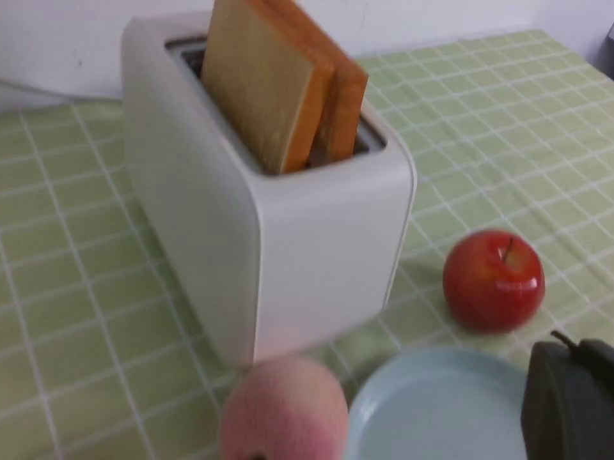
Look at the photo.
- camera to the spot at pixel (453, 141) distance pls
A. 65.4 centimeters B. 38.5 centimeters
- A
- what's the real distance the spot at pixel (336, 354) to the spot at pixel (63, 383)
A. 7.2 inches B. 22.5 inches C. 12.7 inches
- A
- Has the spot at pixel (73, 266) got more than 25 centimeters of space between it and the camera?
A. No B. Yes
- B
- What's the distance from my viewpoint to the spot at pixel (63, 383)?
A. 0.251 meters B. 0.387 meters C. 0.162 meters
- B
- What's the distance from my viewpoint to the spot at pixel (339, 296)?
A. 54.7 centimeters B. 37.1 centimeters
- B
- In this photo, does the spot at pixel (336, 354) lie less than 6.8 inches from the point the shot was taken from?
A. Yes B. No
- B
